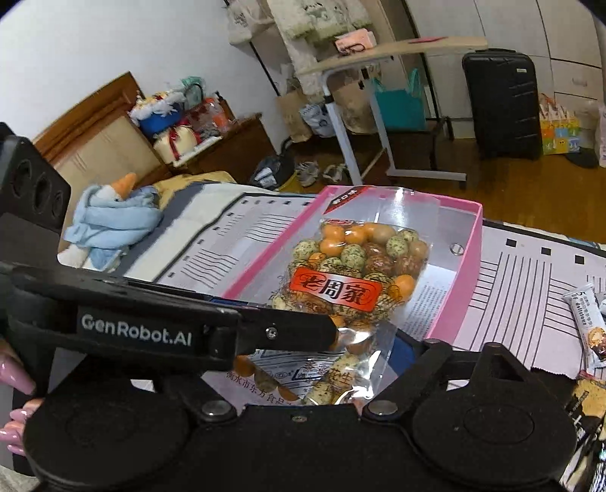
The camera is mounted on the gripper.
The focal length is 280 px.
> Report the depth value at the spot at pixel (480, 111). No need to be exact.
~98 cm
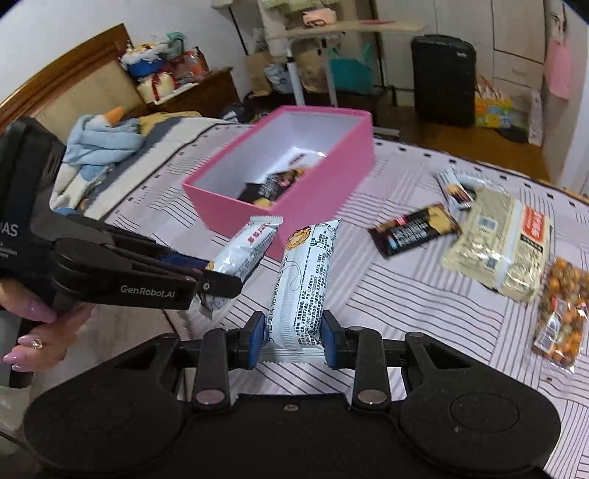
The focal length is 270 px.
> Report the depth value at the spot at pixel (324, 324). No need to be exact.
~13 cm
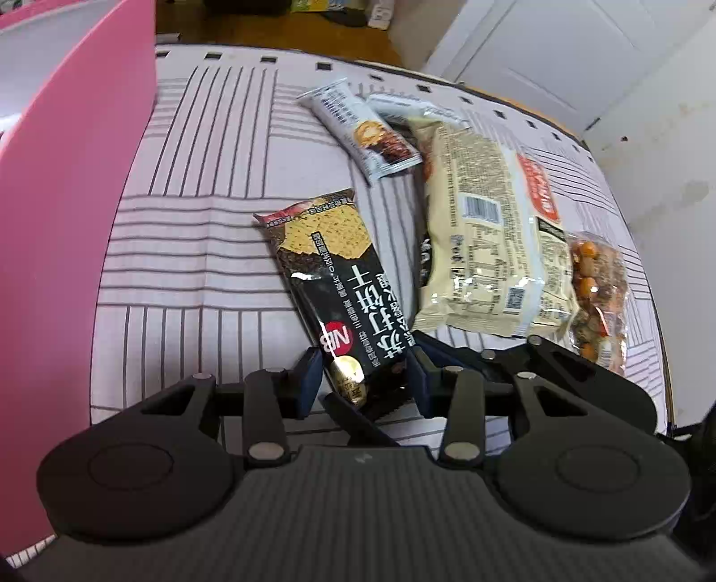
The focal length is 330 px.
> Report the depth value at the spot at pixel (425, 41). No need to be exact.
~102 cm
